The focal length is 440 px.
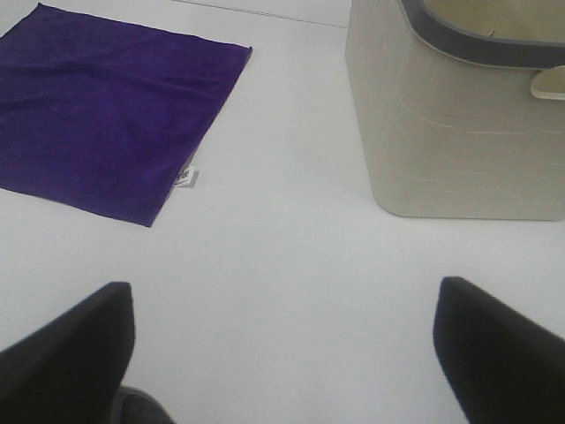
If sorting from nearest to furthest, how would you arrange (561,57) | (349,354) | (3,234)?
(561,57) < (349,354) < (3,234)

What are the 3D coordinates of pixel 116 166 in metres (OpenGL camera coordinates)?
(-0.173, 0.031, -0.461)

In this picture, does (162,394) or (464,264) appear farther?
(464,264)

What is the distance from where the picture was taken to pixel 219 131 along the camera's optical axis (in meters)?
0.502

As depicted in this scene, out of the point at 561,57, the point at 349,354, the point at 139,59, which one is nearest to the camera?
the point at 561,57

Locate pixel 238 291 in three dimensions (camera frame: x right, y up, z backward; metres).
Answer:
(-0.038, -0.081, -0.379)

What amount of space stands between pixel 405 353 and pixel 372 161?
182 mm

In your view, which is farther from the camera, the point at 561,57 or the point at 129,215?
the point at 129,215

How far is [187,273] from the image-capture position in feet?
1.276

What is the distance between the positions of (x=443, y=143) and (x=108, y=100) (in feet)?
1.250

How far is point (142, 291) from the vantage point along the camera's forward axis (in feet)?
1.237

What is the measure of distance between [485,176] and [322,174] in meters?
0.158

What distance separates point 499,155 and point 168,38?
0.455 m

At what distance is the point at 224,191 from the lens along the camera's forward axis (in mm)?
447

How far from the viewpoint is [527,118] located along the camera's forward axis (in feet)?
1.059

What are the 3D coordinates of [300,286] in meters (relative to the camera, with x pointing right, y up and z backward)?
(0.016, -0.078, -0.384)

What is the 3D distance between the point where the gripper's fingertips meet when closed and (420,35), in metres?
0.240

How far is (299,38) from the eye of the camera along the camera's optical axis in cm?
63.7

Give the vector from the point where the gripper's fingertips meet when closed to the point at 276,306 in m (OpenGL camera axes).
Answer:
(-0.005, -0.061, -0.252)

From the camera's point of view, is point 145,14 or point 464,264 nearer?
point 464,264

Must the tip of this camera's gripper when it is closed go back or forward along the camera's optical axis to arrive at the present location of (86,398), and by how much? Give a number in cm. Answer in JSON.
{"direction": "back", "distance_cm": 2.6}

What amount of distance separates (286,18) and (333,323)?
47.8cm

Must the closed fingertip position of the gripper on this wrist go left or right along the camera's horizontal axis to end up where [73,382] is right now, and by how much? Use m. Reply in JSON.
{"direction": "left", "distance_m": 0.042}

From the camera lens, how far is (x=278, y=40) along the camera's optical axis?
24.81 inches

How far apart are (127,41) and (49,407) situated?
1.955 ft

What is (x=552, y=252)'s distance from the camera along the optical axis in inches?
16.41

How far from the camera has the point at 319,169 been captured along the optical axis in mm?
472
